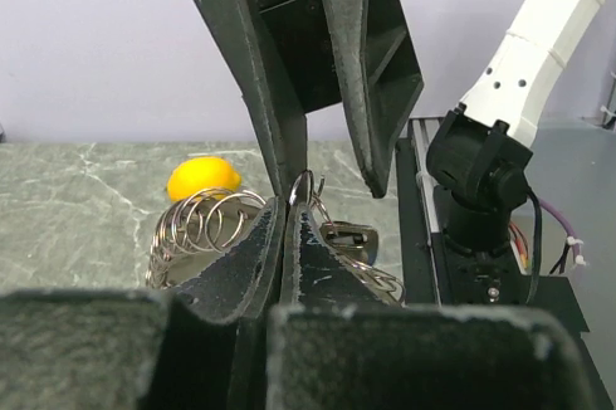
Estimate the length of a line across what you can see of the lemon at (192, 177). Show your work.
Physical span ≈ 8.5 cm
Opposite edges: (167, 182), (234, 171)
Apparent span = √((234 - 167)² + (182 - 171)²) = 68 px
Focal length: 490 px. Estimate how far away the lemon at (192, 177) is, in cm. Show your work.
Distance = focal length · physical span / apparent span = 490 · 8.5 / 68 = 61.2 cm
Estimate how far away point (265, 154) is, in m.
0.158
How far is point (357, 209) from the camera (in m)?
0.607
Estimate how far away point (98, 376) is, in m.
0.030
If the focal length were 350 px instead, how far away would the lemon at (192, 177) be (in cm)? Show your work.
Distance = focal length · physical span / apparent span = 350 · 8.5 / 68 = 43.8 cm
